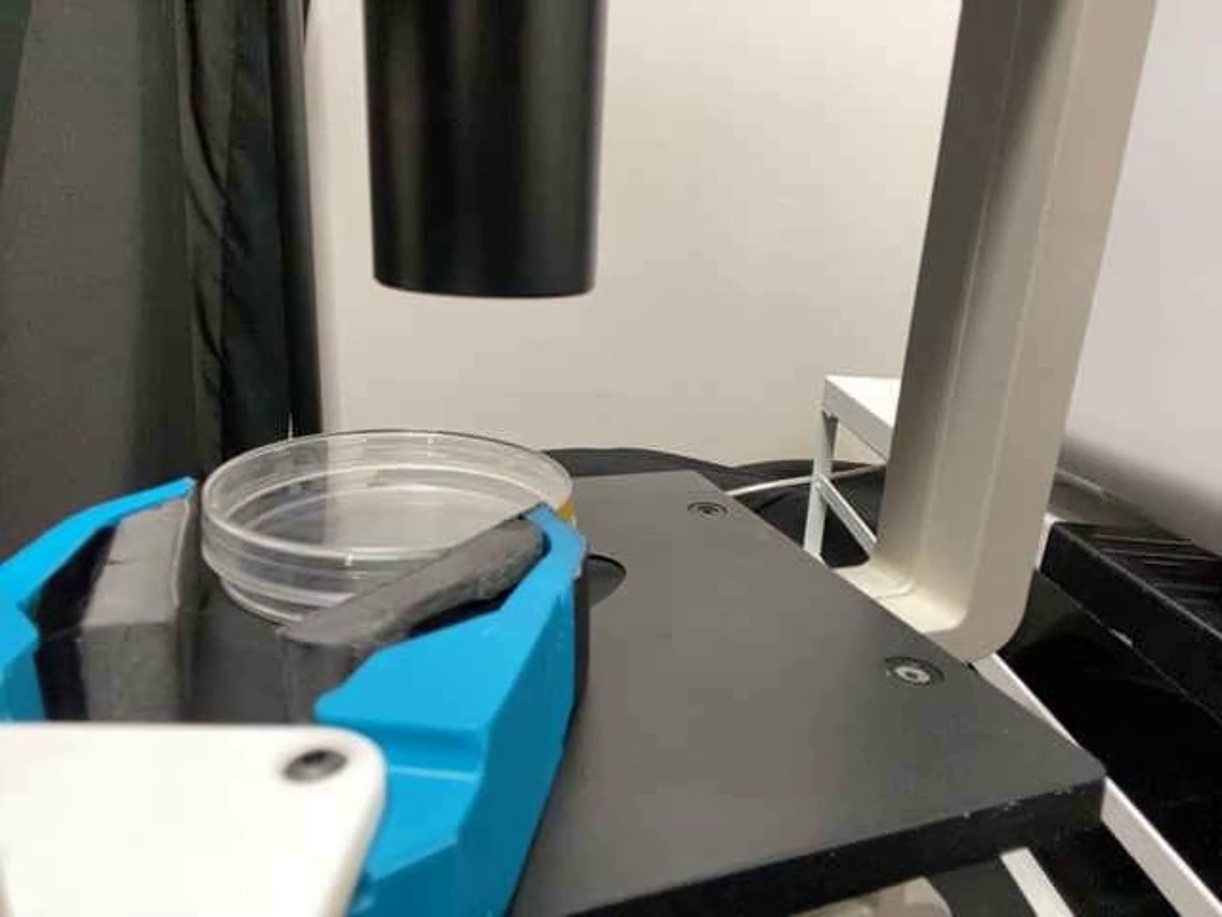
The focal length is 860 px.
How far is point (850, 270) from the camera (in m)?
0.814
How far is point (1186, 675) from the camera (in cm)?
25.0
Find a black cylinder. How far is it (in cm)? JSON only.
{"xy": [485, 86], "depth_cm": 13.9}
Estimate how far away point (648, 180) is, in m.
0.780
